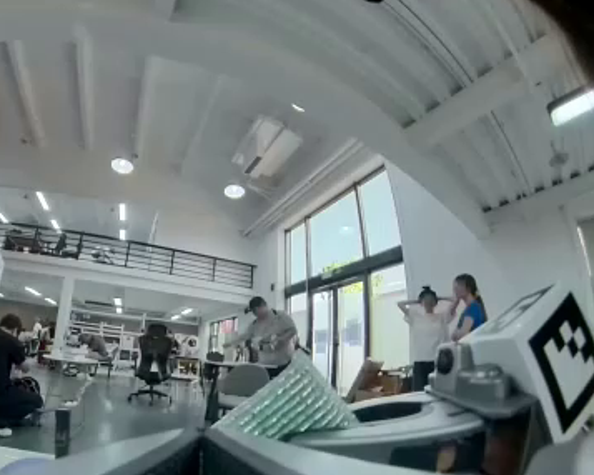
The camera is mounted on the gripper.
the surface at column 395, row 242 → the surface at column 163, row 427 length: 444cm
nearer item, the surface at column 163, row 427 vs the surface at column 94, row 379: the surface at column 163, row 427
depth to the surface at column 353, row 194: 569cm
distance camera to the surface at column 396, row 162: 216cm
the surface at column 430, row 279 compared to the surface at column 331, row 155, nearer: the surface at column 430, row 279
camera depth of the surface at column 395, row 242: 458cm
